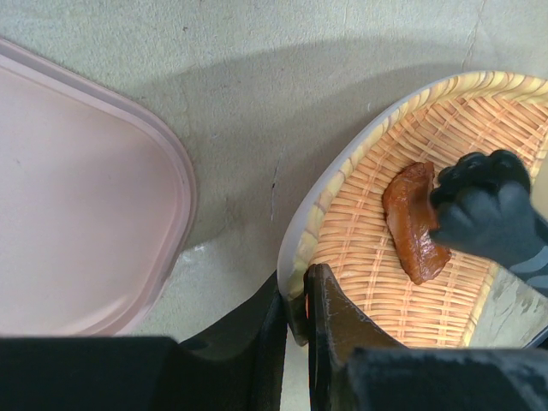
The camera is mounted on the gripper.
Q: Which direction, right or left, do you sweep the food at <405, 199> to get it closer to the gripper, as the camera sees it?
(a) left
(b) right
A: a
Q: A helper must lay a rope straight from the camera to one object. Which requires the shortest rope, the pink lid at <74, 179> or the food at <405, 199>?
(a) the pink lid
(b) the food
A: a
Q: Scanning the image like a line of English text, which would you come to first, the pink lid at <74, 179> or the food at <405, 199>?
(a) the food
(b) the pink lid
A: b
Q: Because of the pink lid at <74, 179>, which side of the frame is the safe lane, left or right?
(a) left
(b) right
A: b
